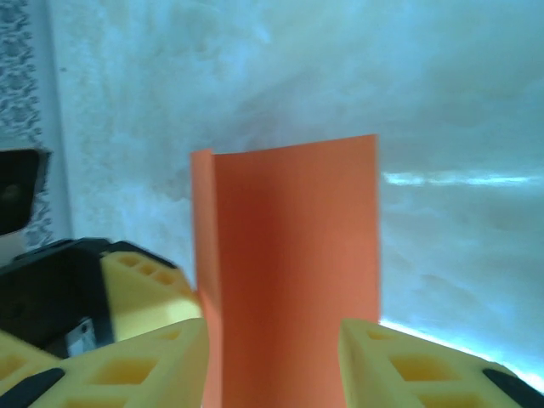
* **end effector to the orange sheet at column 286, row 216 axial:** 3 in
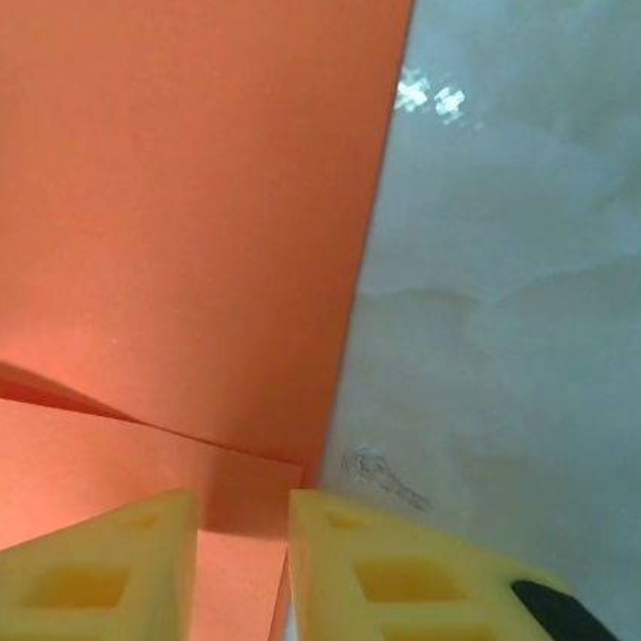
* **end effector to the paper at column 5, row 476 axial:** 1 in
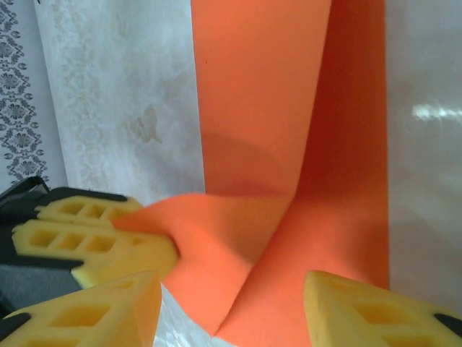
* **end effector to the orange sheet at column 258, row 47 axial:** 2 in
